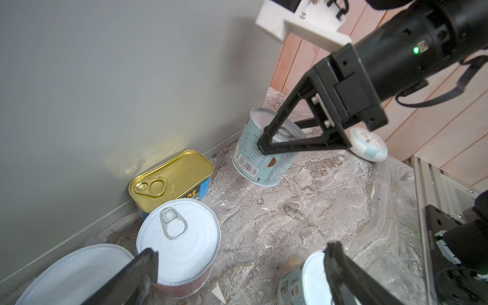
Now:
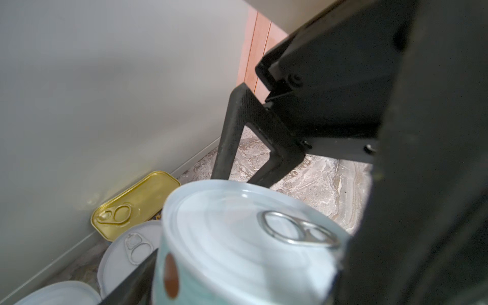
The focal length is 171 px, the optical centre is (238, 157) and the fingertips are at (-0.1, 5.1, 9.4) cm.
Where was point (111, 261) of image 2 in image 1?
[149, 231]
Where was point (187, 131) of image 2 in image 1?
[221, 114]
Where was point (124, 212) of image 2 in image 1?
[159, 186]
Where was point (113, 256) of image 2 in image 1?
[151, 227]
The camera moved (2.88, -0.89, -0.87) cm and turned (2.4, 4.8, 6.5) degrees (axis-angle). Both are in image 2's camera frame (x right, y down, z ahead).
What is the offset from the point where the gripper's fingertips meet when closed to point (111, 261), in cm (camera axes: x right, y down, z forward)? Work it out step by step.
In image 1: (149, 231)
Lens distortion: small
Corrected for the turn = (149, 231) rotated by (-2.4, -4.8, -6.5) degrees = (138, 255)
Parallax in x = 138 - 111 = 27 px
Pixels from centre = 138 - 238 = -100 px
Depth = (focal length · move right - pixels from centre · move ahead) / parallax = (171 · 2.88 - (-100) · (-0.87)) / 27 = (492.48 - 87) / 27 = 405.48 / 27 = 15.0 cm
Right of the camera ≈ -11.2 cm
Down from the camera ≈ 8.6 cm
Offset = (right, down, depth) - fingertips = (-11.2, 8.6, 15.0) - (-0.1, 5.1, 9.4) = (-11.1, 3.5, 5.6) cm
Would the fingertips close on that exact spot? no
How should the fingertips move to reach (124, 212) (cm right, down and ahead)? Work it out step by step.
In image 1: (159, 186)
Lens distortion: small
Corrected for the turn = (159, 186) rotated by (-2.4, -4.8, -6.5) degrees = (145, 205)
Parallax in x = 145 - 124 = 21 px
Pixels from centre = 145 - 238 = -93 px
Depth = (focal length · move right - pixels from centre · move ahead) / parallax = (171 · 2.88 - (-93) · (-0.87)) / 21 = (492.48 - 80.91) / 21 = 411.57 / 21 = 19.6 cm
Right of the camera ≈ -13.1 cm
Down from the camera ≈ 6.0 cm
Offset = (right, down, depth) - fingertips = (-13.1, 6.0, 19.6) - (-0.1, 5.1, 9.4) = (-13.0, 0.9, 10.2) cm
Would the fingertips close on that exact spot? no
